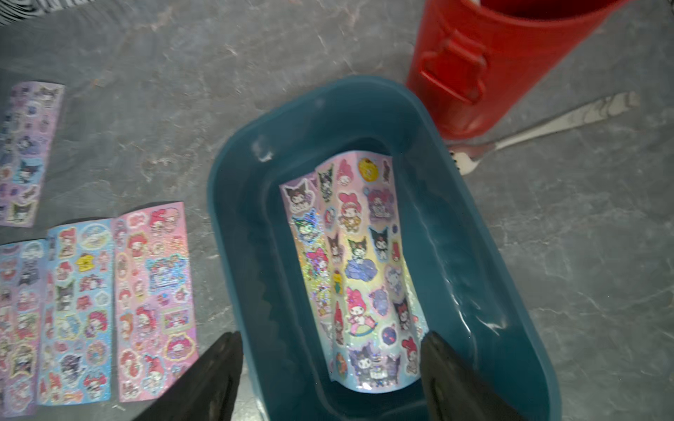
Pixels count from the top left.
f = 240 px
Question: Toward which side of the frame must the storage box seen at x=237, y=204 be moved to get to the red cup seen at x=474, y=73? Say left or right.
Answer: Right

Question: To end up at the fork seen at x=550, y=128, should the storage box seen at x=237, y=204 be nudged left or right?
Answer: Right

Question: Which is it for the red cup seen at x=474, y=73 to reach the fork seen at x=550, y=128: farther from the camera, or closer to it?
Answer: Farther

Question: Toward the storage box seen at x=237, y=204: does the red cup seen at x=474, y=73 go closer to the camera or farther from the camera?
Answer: Farther

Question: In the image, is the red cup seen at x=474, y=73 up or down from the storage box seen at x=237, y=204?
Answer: Up

